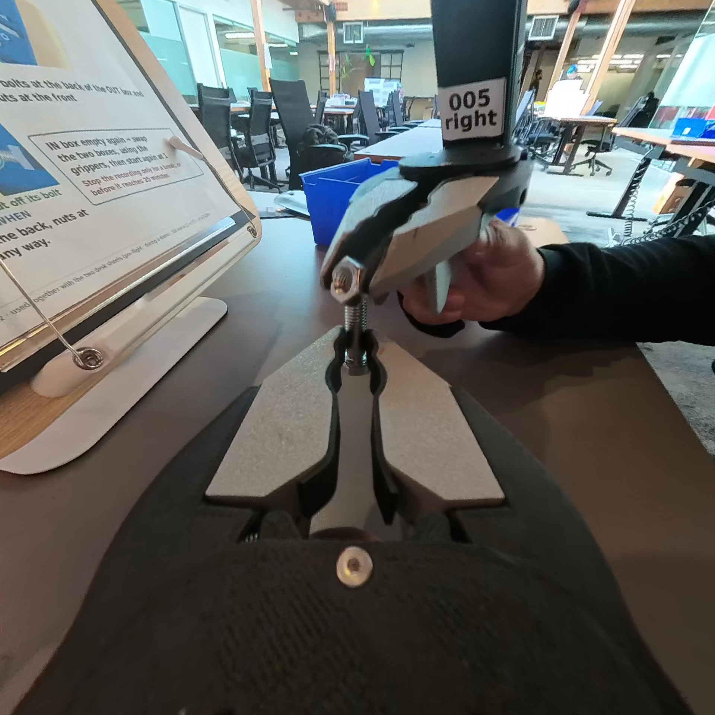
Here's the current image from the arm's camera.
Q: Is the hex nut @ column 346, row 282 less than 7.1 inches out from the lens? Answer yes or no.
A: Yes.
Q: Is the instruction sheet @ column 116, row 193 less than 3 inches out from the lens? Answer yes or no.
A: No.
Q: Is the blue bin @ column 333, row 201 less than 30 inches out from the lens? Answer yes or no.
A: Yes.
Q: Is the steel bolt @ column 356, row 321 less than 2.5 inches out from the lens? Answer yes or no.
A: No.
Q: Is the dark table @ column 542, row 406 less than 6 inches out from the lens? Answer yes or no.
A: No.
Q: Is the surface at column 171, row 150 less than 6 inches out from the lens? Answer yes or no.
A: No.
